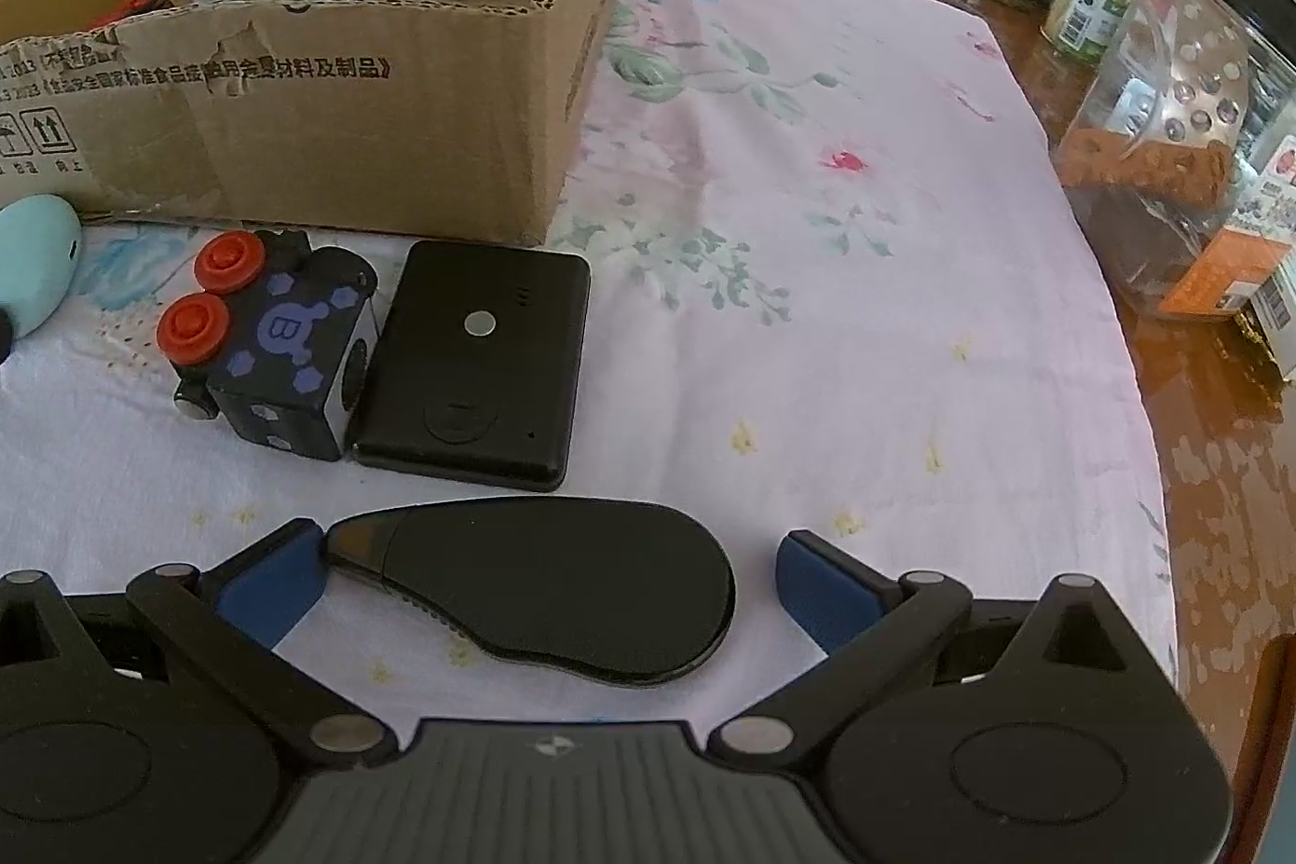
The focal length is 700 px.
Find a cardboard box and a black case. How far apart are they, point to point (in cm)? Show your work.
Cardboard box: pixel (429, 117), depth ≈ 15.5 cm
Black case: pixel (455, 403), depth ≈ 16.0 cm
Difference in the image plane ≈ 6.8 cm
Depth difference = 16.0 - 15.5 = 0.5 cm
Total distance = sqrt(difference in the image plane^2 + depth difference^2) = sqrt(6.8^2 + 0.5^2) = 6.8 cm
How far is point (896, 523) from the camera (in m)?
0.15
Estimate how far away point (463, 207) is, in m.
0.18
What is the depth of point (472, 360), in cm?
16.7
